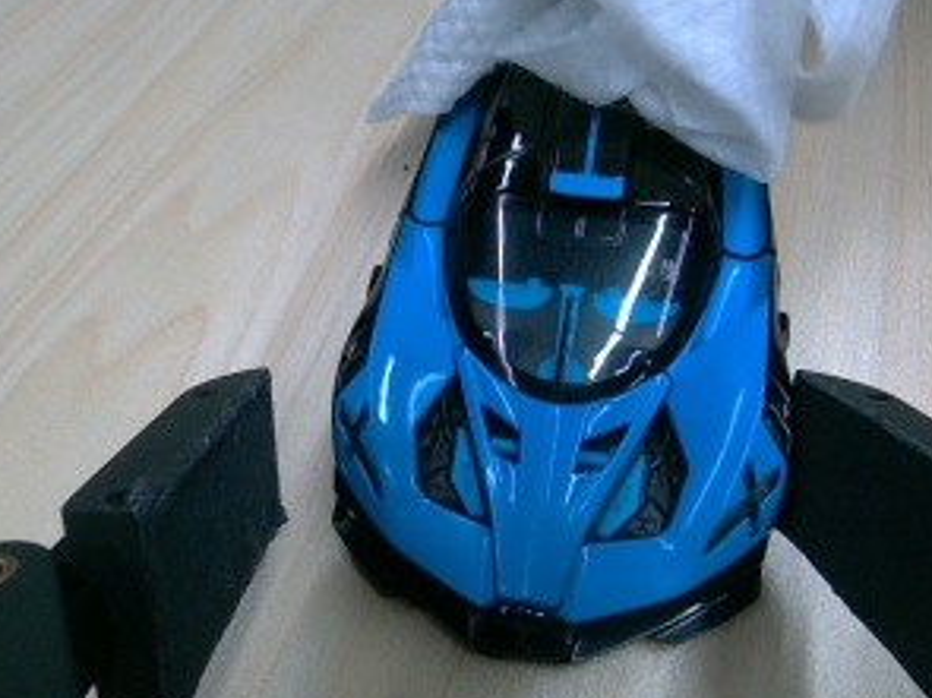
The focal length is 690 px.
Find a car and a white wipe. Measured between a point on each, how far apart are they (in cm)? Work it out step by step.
Car: at (563, 386), depth ≈ 8.9 cm
White wipe: at (687, 48), depth ≈ 8.7 cm
Gap in the image plane ≈ 4.6 cm
Depth gap = 8.9 − 8.7 = 0.2 cm
Total distance = √(gap in the image plane² + depth gap²) = √(4.6² + 0.2²) = 4.6 cm
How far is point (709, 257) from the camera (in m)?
0.10
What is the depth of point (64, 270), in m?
0.15
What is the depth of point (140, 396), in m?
0.13
